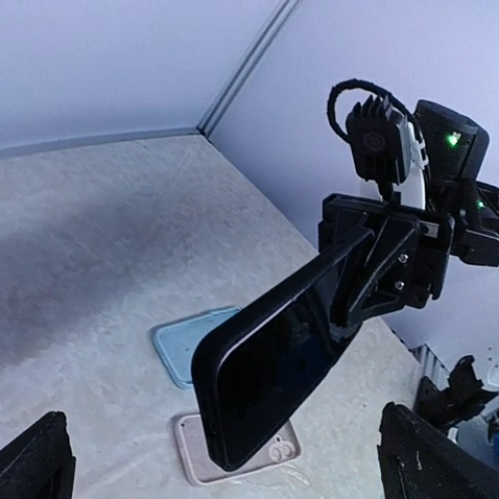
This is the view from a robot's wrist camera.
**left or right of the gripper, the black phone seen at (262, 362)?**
right

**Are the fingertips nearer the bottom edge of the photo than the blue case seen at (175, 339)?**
yes

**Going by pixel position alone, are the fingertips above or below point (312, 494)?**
above

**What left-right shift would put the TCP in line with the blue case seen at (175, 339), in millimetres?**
51mm left

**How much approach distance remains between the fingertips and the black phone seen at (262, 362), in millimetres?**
45mm

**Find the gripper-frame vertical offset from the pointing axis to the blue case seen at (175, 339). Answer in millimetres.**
187mm down

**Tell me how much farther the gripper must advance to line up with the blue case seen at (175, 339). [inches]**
10.5in

